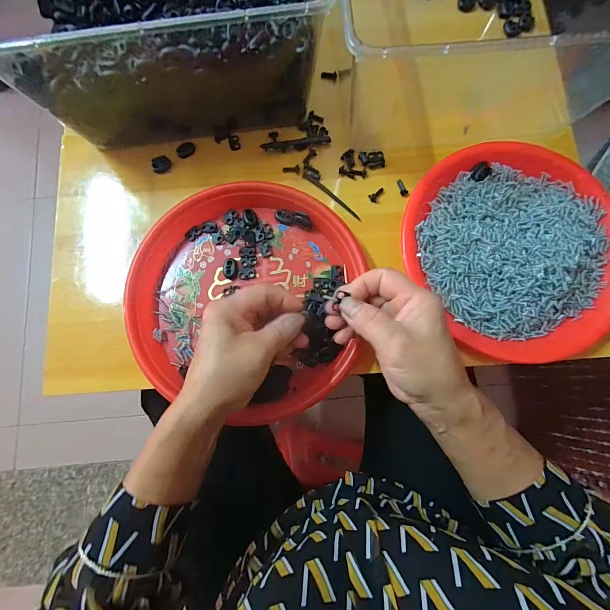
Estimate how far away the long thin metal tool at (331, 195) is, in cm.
37.2
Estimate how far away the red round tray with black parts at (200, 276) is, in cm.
33.6
